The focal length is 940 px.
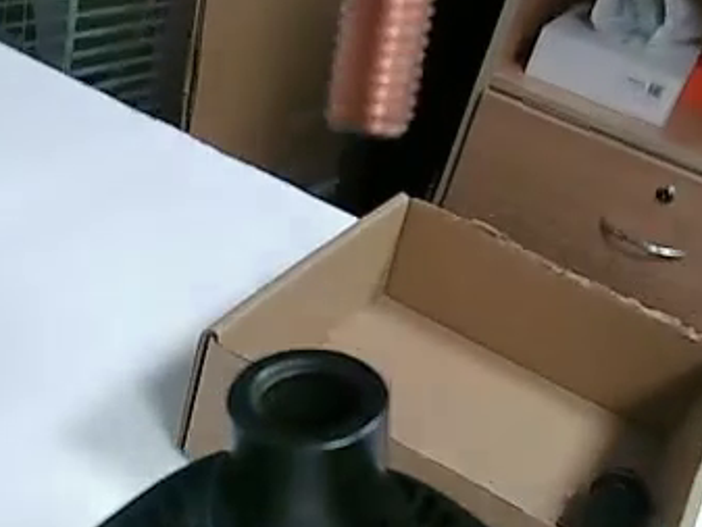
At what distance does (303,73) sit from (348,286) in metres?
1.046

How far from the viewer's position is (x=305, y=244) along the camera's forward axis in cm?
45.7

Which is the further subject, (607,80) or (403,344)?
(607,80)

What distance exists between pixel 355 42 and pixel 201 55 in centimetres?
107.4

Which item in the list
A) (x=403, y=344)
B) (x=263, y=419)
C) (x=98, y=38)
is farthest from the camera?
(x=98, y=38)

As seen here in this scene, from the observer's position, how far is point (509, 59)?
47.57 inches

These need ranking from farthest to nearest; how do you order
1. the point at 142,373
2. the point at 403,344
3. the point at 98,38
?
the point at 98,38 > the point at 403,344 > the point at 142,373

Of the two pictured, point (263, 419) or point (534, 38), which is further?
point (534, 38)

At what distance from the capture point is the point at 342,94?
0.325 feet

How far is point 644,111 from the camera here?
3.870ft

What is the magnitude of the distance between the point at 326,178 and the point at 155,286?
3.955 ft

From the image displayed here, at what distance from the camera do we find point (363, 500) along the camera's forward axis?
0.117 m

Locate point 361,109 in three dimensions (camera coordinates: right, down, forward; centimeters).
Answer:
(0.1, -1.6, 9.8)

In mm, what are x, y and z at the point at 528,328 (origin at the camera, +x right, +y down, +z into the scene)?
(76, 28, 403)

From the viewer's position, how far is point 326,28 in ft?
4.564

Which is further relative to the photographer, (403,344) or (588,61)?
(588,61)

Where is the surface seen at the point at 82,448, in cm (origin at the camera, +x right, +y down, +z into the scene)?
(-8.6, 5.9, 29.7)

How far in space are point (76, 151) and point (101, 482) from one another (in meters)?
0.233

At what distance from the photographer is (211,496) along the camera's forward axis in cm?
11.9

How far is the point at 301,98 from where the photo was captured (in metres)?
1.405

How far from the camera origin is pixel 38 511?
27.0 centimetres

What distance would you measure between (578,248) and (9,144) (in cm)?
85.9

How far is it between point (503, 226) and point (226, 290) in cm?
86.7
